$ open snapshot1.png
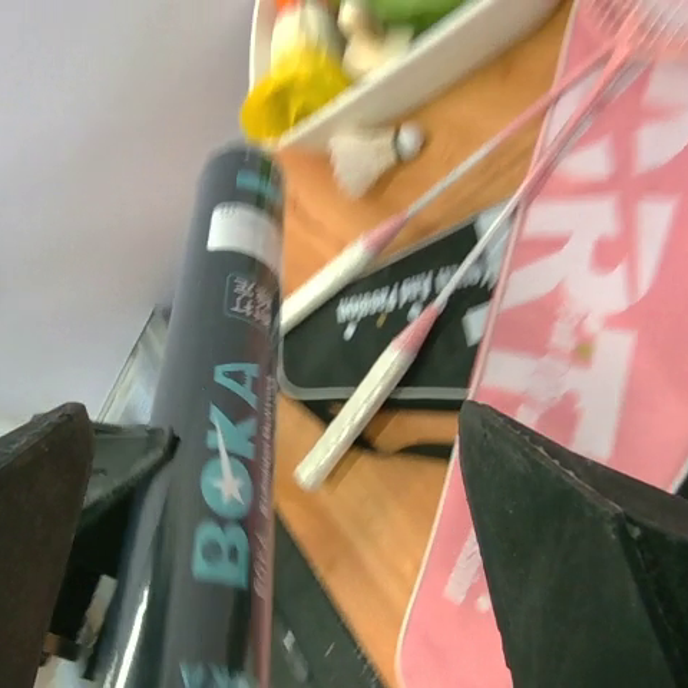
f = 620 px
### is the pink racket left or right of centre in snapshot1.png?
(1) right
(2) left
1

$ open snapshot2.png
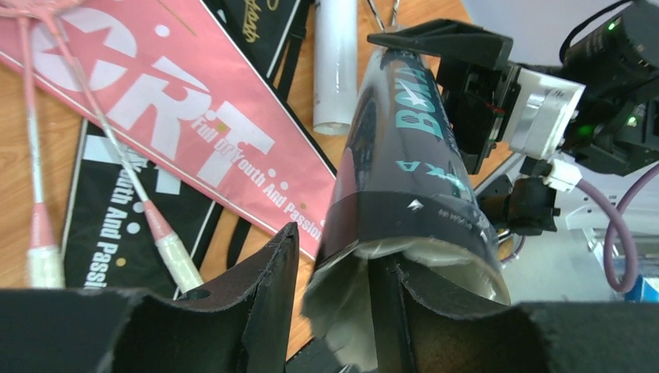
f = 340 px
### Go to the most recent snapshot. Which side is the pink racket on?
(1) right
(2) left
2

